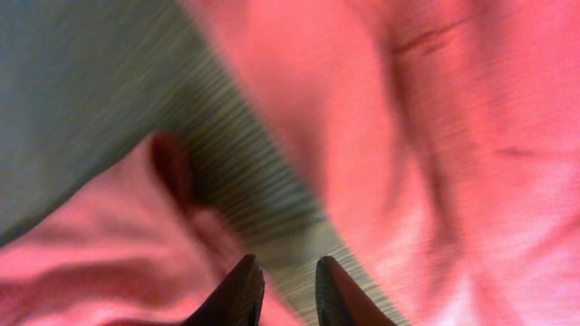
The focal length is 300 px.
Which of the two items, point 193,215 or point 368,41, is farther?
point 193,215

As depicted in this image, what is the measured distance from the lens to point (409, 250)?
103 mm

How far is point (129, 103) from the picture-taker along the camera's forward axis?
12.0cm

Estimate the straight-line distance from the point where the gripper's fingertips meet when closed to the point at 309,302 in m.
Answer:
0.040

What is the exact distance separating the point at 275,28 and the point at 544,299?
0.403 feet

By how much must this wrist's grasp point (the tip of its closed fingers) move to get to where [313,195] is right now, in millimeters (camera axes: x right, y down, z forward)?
(10, -23, 15)

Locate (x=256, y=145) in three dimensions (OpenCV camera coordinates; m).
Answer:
(-0.012, -0.006, 0.110)

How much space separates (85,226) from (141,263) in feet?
0.111

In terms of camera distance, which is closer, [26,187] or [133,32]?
[133,32]

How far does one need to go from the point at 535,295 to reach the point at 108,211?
170mm

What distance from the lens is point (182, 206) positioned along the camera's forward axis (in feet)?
0.403

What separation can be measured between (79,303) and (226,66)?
0.151 metres

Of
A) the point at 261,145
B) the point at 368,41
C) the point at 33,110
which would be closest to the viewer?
the point at 368,41

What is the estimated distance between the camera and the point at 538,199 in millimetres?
85

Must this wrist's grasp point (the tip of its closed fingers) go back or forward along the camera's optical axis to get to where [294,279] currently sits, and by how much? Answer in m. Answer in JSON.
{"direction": "forward", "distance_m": 0.028}

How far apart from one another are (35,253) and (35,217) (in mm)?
20

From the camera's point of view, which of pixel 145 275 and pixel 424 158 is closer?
pixel 424 158

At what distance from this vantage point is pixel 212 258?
0.423 feet

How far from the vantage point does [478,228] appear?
3.62 inches

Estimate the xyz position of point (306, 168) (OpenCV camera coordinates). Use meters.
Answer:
(0.007, 0.002, 0.106)

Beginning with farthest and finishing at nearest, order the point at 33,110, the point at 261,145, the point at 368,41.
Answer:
the point at 33,110
the point at 261,145
the point at 368,41

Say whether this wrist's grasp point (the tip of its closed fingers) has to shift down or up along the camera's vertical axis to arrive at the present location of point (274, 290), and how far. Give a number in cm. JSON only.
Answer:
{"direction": "down", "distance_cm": 2.1}

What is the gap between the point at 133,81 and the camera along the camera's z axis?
0.382ft

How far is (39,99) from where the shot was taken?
13.2 centimetres

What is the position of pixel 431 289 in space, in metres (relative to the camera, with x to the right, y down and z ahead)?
(0.051, 0.045, 0.104)

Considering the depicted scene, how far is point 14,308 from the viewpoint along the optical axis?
0.547 feet

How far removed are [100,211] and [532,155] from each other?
0.168 meters
